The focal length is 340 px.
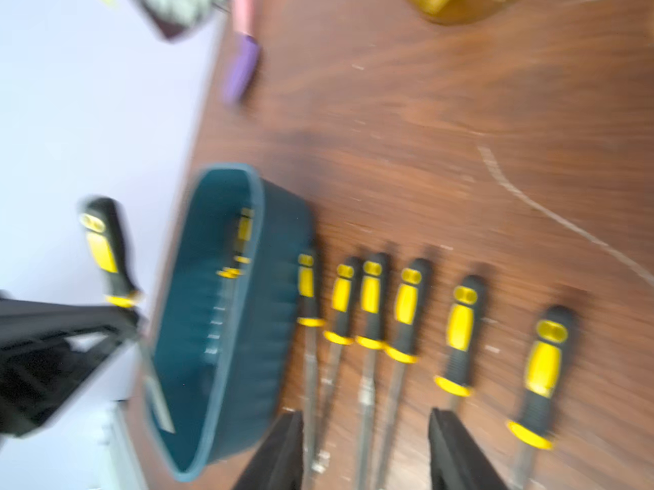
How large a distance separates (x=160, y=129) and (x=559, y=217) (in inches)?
25.78

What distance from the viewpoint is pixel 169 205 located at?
2.174ft

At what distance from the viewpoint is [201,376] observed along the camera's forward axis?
1.332 ft

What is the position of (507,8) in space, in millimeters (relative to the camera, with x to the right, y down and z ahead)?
(118, -144, 212)

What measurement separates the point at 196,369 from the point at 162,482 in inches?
6.83

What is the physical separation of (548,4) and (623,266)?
0.493ft

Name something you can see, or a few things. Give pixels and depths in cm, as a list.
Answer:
- dark teal storage box (242, 332): 27.4 cm

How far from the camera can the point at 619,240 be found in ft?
0.495

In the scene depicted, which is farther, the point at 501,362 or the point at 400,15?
the point at 400,15

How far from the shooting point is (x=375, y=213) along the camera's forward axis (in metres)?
0.265

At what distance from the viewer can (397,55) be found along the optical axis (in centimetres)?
27.9

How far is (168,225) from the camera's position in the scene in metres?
0.666

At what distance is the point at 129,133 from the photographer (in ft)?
2.009

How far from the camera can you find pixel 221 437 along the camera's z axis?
27.7cm

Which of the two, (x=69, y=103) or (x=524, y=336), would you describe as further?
(x=69, y=103)

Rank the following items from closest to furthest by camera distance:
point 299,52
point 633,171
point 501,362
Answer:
1. point 633,171
2. point 501,362
3. point 299,52

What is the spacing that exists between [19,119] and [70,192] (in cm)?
11.2

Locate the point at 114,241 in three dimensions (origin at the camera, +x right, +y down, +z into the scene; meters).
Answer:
(-0.120, -0.002, 0.201)
